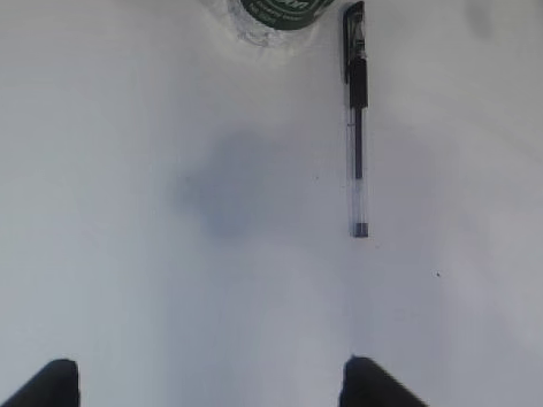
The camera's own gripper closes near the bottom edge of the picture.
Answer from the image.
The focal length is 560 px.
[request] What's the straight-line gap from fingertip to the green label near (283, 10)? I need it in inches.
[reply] Roughly 10.0 in.
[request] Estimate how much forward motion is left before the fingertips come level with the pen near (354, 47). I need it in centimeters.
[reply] Around 28.7 cm to go.
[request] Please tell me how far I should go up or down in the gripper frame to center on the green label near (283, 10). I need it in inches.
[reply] Go 3.3 in up.
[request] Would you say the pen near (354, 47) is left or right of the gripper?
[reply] Right, judging by the image.
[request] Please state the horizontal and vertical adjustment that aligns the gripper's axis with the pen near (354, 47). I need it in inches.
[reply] It's 3.7 in right and 2.5 in up.
